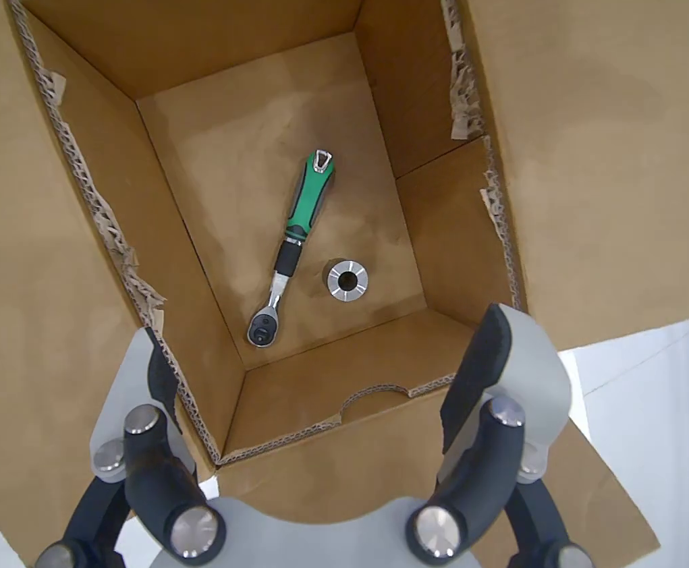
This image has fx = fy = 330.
sensor-to-open box seen at (247, 73) distance = 31.0 centimetres
far object the spot at pixel (546, 42) vs the green-handled ratchet seen at (291, 249) = the green-handled ratchet seen at (291, 249)
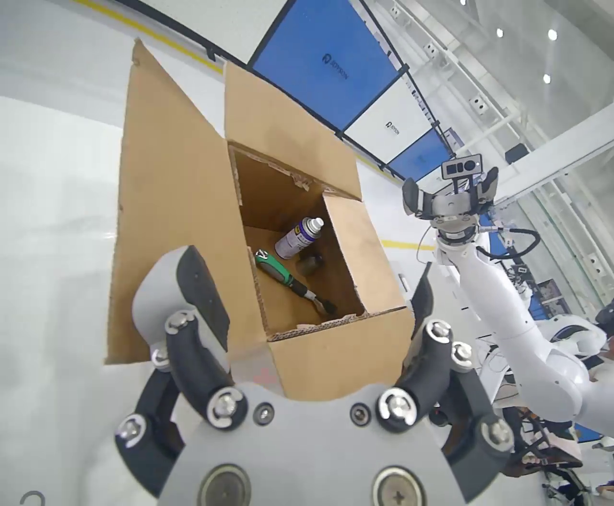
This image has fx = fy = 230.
sensor-to-spray can seen at (298, 236) distance = 40.8 centimetres
far object the spot at pixel (177, 50) vs the spot at pixel (436, 362) = the spot at pixel (177, 50)
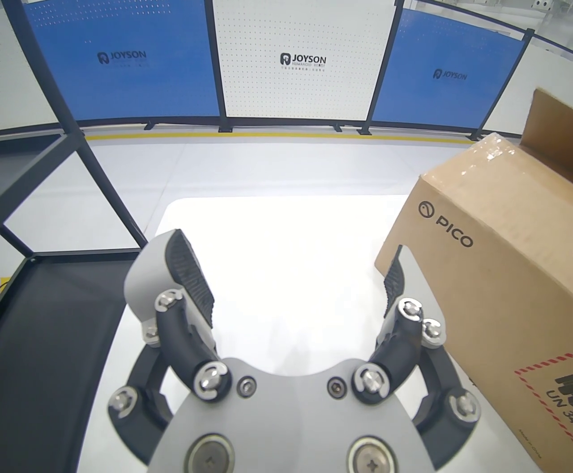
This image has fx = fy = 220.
sensor-to-box seen at (484, 251) distance = 17.6 centimetres
far object the spot at pixel (513, 383) vs the spot at pixel (128, 74) = the spot at pixel (128, 74)
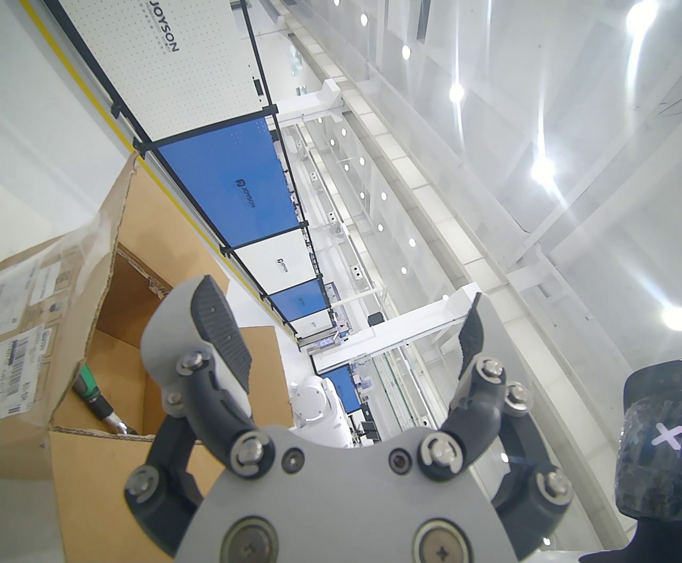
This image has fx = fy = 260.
sensor-to-spot at pixel (398, 155) distance = 686.5 centimetres
far object the spot at pixel (290, 130) vs the spot at pixel (311, 319) = the spot at pixel (290, 130)
